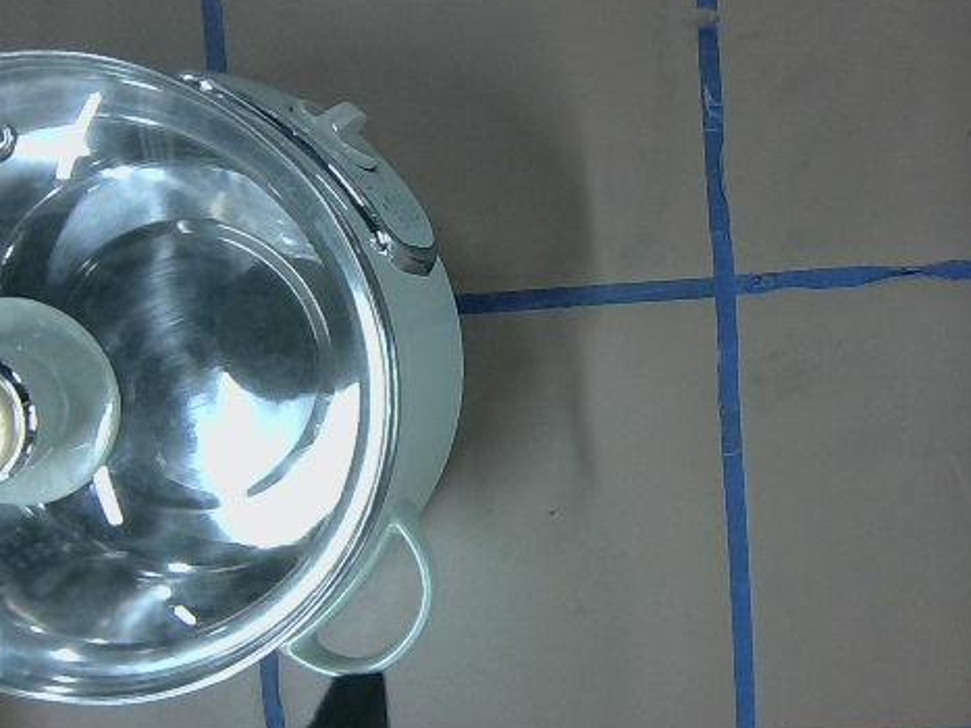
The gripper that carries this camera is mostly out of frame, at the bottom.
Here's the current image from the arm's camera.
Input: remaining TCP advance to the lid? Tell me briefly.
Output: The lid: 268 millimeters.
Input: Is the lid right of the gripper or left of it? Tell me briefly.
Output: Left, judging by the image.
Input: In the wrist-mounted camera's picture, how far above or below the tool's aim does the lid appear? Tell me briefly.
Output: Shift 5 millimeters up to line up.
